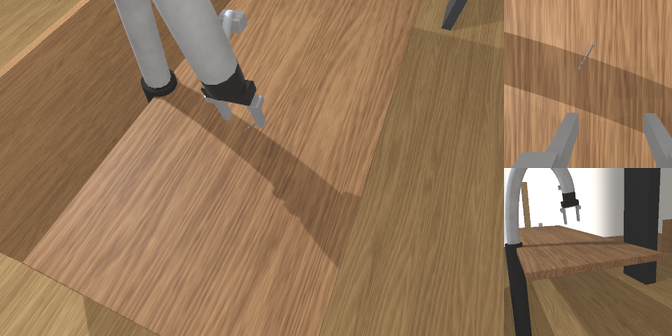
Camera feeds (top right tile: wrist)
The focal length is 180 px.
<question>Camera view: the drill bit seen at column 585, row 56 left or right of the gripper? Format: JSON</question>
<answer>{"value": "left"}</answer>
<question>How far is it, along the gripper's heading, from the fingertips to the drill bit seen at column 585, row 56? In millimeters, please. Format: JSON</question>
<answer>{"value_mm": 125}</answer>
